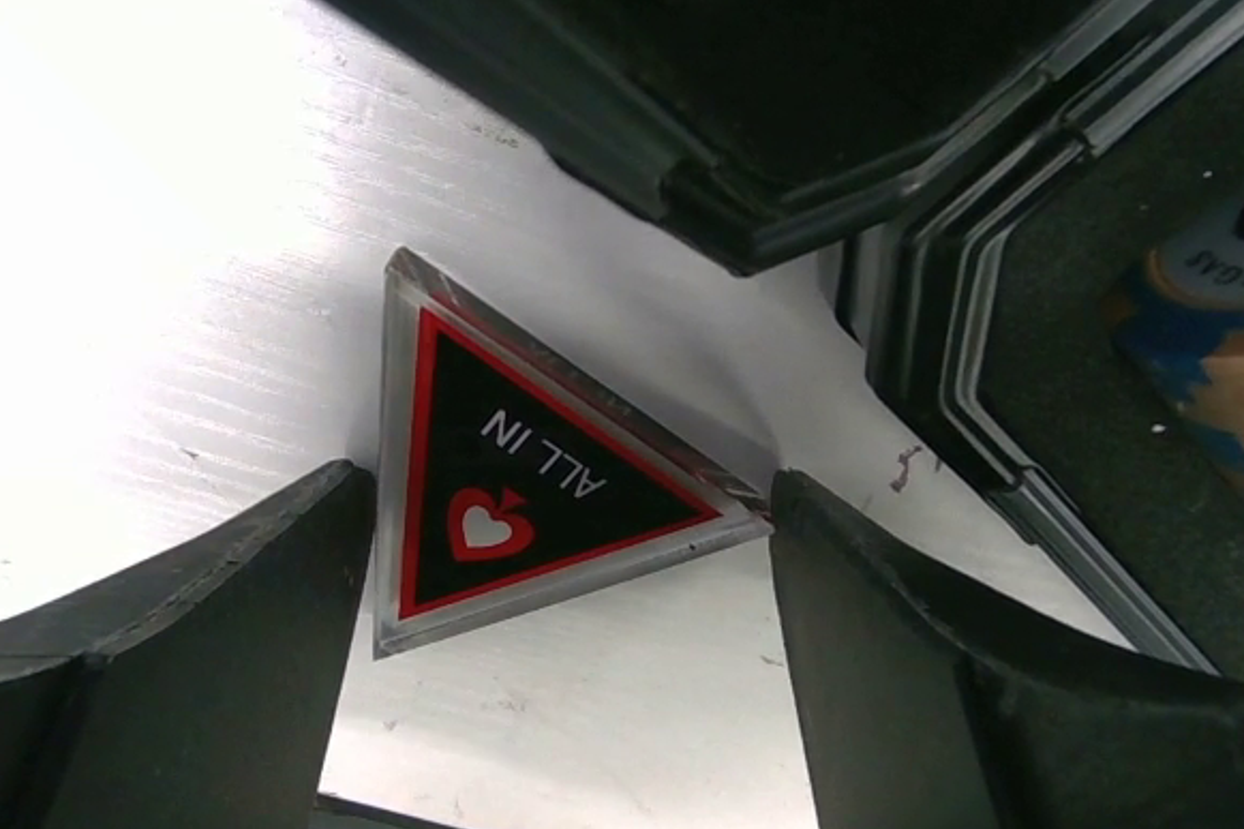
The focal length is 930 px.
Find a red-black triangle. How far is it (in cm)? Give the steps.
Location: (538, 498)
Opposite edges: (410, 463), (675, 481)
Span in the image = √((675 - 410)² + (481 - 463)²) = 266 px
Physical span ≈ 4.1 cm
Depth = focal length · physical span / span in the image = 930 · 4.1 / 266 = 14.3 cm
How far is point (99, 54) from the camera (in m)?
0.122
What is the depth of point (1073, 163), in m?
0.077
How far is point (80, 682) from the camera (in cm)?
7.0
